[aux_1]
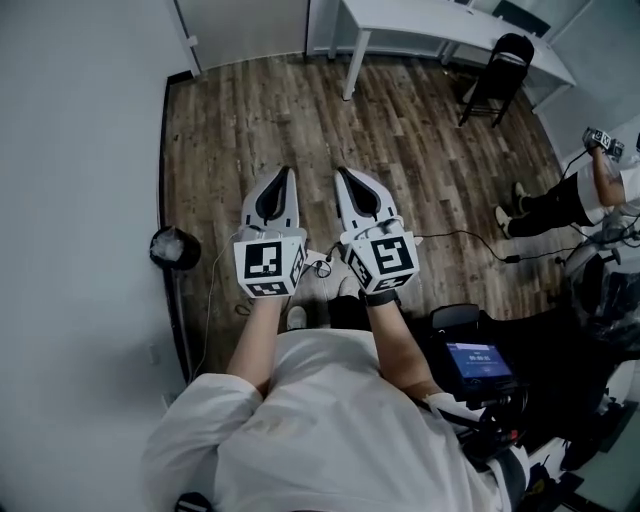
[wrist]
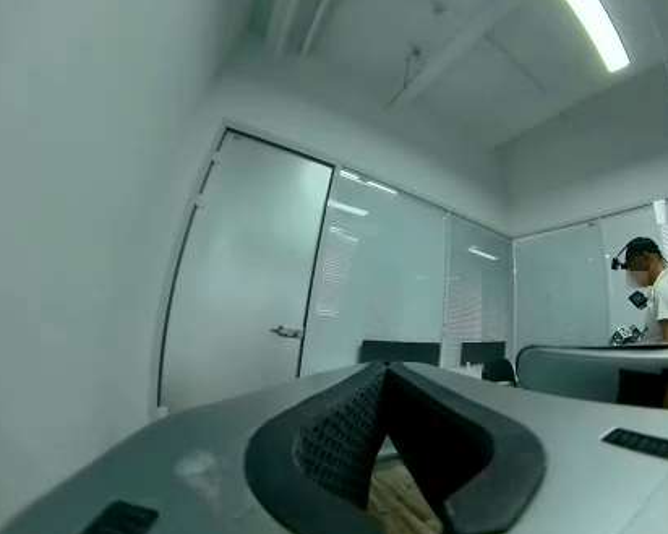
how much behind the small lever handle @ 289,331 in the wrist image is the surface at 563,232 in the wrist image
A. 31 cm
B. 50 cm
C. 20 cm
A

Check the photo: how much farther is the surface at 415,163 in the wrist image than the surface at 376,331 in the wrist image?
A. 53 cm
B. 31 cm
B

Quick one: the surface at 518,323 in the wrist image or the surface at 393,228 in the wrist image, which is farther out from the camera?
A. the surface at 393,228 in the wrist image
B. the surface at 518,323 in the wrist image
B

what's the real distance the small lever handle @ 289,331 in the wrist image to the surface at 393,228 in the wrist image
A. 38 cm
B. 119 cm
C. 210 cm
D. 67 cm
B

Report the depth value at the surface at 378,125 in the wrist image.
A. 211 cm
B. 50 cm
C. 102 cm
A

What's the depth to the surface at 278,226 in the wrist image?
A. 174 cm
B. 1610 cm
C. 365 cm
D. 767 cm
A

